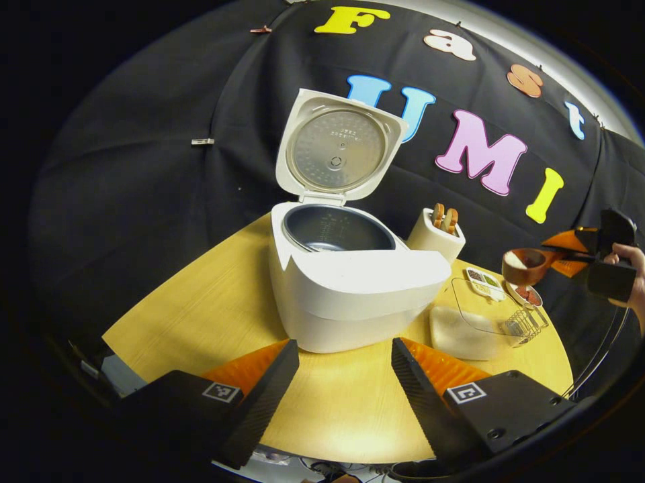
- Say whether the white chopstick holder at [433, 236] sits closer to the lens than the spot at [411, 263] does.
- No.
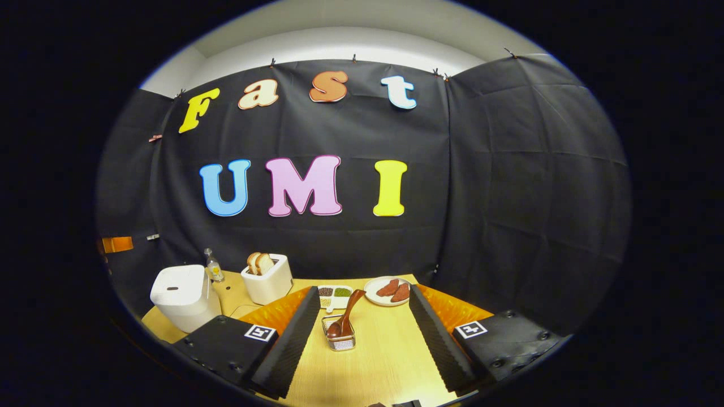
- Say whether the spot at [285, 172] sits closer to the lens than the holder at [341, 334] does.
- No.
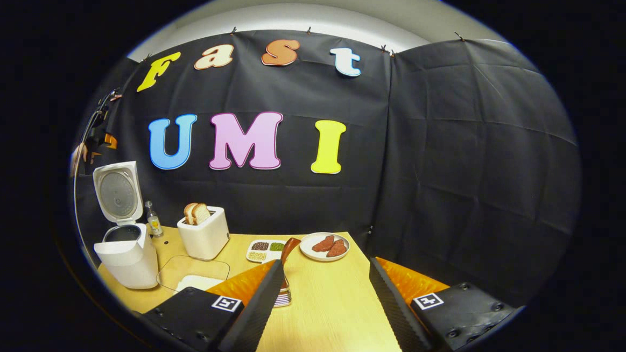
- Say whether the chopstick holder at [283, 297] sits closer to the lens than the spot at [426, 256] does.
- Yes.
